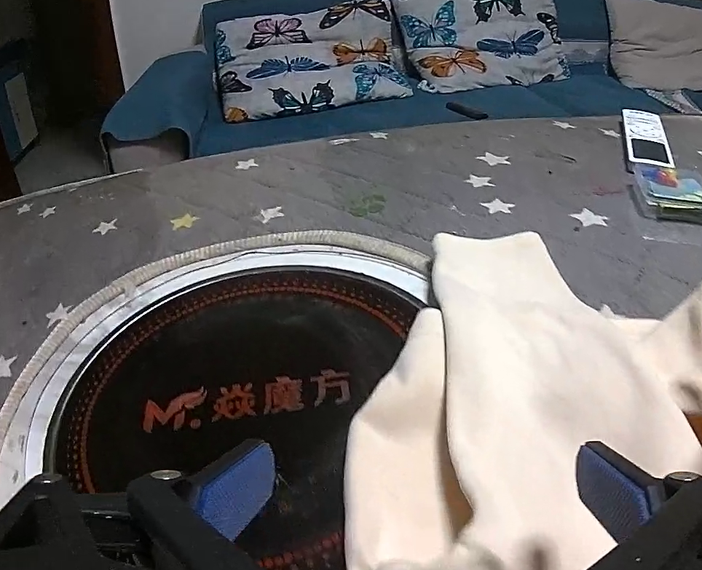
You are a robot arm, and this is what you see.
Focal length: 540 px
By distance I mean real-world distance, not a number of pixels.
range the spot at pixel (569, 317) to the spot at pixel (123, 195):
42 cm
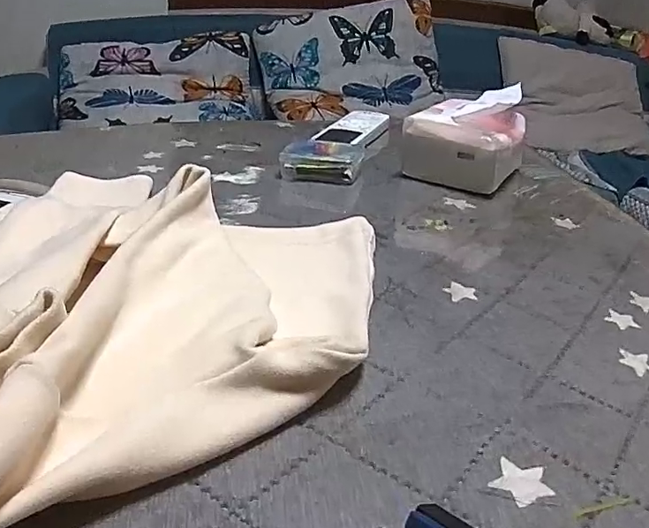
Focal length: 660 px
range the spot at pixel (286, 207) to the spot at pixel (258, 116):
165 cm
